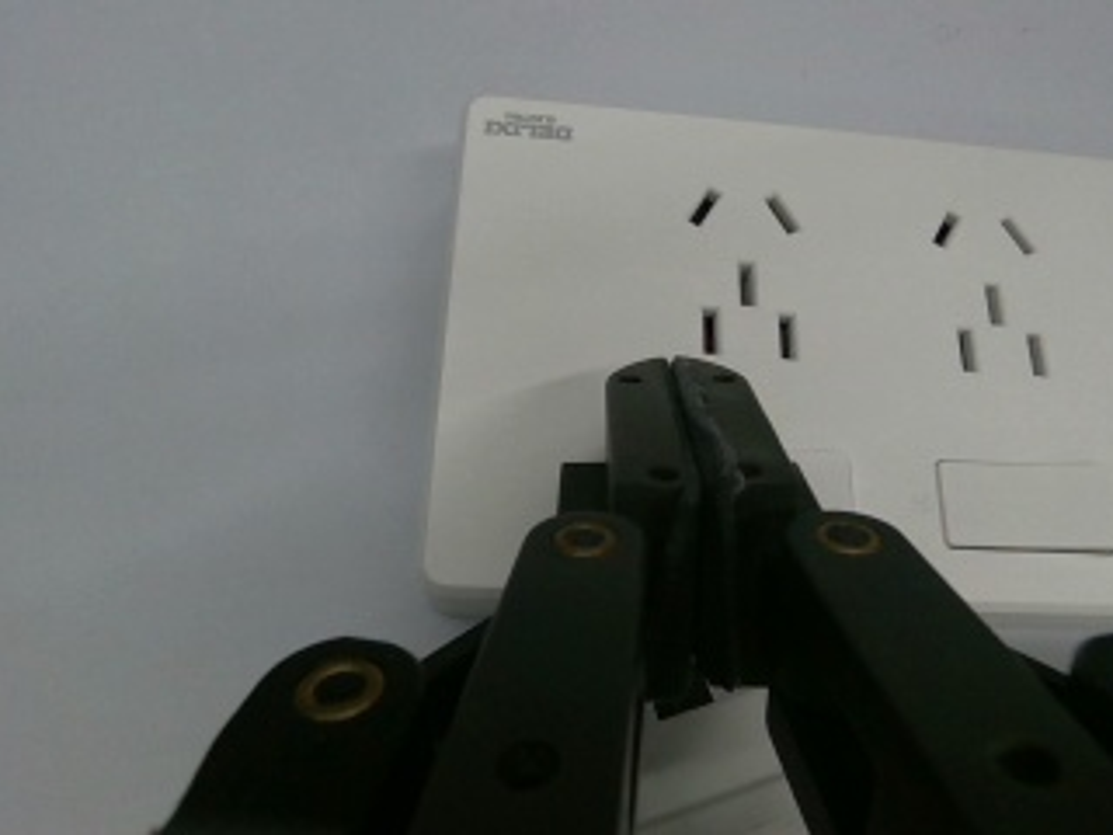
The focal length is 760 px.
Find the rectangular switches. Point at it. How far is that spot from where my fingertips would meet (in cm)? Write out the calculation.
Where the fingertips would meet: pixel (686, 431), depth ≈ 11.2 cm
Rectangular switches: pixel (1027, 506), depth ≈ 11.8 cm
Forward = object depth - fingertip depth = 11.8 - 11.2 = 0.6 cm
Right of the fingertips ≈ 5.4 cm
Down from the fingertips ≈ 1.2 cm
Total distance = √(forward² + right² + down²) = √(0.6² + 5.4² + 1.2²) = 5.6 cm
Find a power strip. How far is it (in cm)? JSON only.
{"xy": [930, 367], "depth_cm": 12.4}
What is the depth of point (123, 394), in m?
0.131
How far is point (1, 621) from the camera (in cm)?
11.7
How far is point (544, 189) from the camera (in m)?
0.127
